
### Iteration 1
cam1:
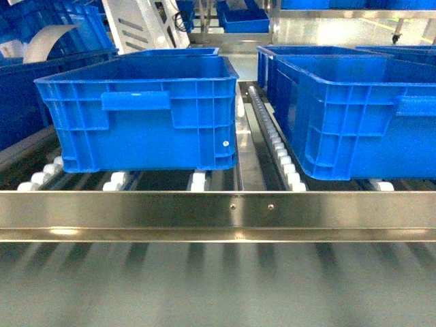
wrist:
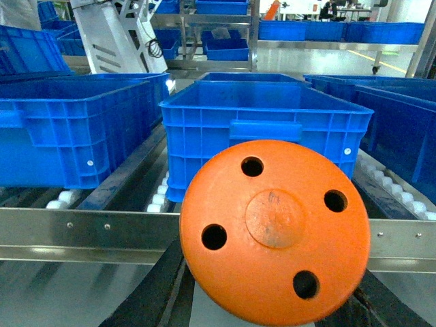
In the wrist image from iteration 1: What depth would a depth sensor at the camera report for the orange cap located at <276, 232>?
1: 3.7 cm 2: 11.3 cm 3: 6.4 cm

3


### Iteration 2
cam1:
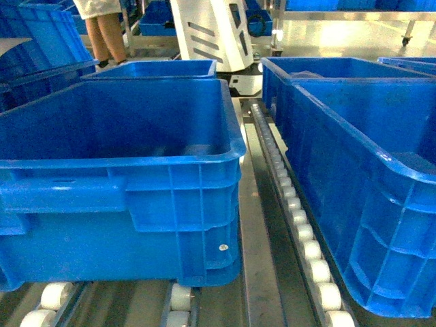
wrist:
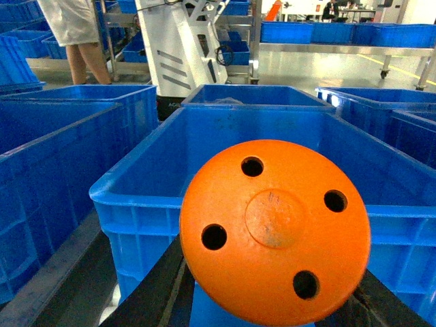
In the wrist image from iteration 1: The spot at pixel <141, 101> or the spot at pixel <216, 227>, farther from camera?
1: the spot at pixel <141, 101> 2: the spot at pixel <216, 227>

1

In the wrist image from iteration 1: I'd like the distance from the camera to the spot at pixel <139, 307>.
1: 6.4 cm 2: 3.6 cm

1

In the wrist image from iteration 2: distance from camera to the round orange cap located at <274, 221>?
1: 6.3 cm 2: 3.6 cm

1

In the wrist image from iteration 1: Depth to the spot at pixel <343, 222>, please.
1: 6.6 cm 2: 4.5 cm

1

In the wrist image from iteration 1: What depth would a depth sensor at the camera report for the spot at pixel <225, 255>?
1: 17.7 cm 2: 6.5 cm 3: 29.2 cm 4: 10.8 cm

2

